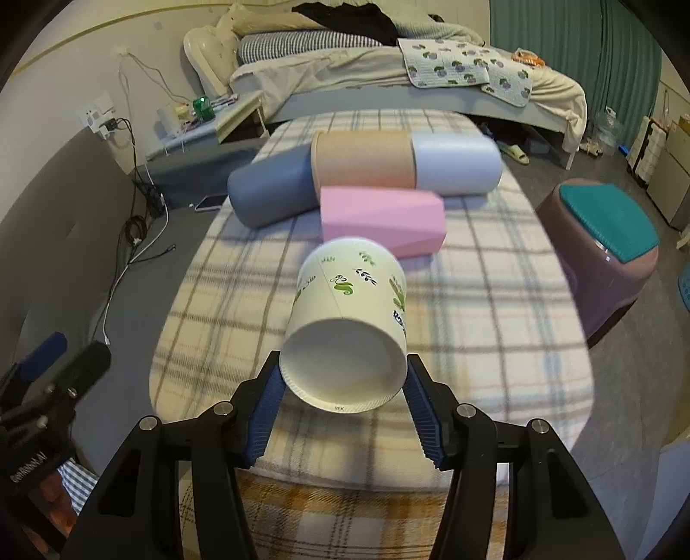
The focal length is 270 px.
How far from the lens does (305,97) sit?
104.9 centimetres

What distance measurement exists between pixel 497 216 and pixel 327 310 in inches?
9.60

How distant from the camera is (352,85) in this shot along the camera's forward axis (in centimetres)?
99.9

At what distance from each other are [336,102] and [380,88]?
0.230 m

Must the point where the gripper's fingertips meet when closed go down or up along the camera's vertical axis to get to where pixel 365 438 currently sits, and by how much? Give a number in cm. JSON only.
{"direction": "down", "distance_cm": 5.9}

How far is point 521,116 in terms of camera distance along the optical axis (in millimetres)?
941

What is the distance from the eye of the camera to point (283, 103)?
108.3 cm

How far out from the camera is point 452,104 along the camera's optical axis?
0.994m

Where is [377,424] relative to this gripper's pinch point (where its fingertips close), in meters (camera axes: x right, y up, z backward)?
(0.020, -0.051, -0.027)

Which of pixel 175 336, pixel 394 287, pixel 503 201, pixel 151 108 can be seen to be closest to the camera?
pixel 394 287

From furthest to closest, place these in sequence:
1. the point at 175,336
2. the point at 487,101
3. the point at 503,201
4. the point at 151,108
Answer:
the point at 487,101, the point at 151,108, the point at 503,201, the point at 175,336

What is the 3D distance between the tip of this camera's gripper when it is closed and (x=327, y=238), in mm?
96

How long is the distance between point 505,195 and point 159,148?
115.1 centimetres

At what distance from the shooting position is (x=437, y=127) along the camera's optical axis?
38.7 centimetres

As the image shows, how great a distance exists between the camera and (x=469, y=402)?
0.154 m

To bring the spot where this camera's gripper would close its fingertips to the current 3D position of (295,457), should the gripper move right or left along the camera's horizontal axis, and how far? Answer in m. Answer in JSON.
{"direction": "left", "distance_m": 0.034}

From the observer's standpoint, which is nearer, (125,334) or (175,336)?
(175,336)

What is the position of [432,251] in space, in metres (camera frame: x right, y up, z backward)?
(0.073, 0.032, -0.212)

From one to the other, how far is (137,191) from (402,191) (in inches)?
34.58

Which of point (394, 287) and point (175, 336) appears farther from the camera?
point (175, 336)

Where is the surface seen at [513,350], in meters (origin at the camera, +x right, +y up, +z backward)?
(0.127, -0.046, -0.167)

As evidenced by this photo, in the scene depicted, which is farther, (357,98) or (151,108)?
(357,98)

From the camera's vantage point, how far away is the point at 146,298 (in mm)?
519

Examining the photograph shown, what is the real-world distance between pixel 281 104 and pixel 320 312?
140.4 cm

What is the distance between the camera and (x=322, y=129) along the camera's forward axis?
1.397 ft

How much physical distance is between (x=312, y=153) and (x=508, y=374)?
239 millimetres

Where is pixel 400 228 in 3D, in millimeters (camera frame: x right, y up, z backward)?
(41, 45, -191)
